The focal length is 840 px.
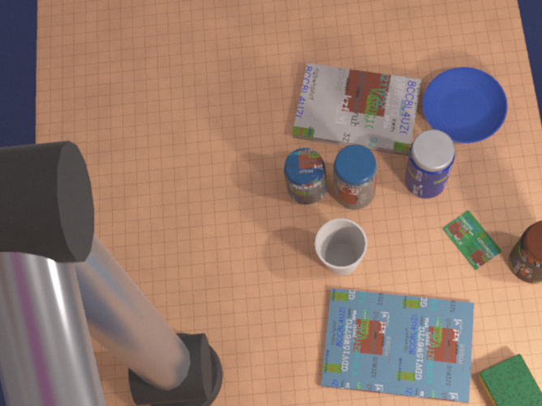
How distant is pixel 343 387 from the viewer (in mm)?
1285

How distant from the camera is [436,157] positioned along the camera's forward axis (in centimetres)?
125.0

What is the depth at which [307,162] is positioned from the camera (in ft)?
4.29

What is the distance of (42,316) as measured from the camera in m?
0.64

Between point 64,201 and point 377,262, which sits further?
point 377,262

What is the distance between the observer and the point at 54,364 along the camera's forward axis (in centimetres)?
64.0

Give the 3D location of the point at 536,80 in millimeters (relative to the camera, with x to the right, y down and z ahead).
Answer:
(688, -318, 2174)

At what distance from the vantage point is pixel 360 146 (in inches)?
50.20

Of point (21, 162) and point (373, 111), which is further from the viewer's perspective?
point (373, 111)

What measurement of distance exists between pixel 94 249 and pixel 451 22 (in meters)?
0.93

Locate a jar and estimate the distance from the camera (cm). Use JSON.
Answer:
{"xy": [355, 176], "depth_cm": 126.1}

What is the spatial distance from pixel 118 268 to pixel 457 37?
86.1 centimetres

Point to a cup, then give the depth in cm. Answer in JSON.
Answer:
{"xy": [341, 246], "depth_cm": 136.0}

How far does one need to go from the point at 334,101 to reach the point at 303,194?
191 millimetres

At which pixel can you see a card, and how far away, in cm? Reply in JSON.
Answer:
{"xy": [472, 240], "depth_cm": 134.6}

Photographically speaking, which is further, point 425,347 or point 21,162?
point 425,347

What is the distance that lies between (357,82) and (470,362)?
1.635 feet

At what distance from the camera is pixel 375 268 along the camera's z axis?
1347mm

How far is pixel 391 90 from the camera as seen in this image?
4.669 ft

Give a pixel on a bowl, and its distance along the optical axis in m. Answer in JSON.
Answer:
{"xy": [465, 105], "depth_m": 1.417}

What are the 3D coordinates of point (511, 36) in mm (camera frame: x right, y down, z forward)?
(416, -288, 1454)
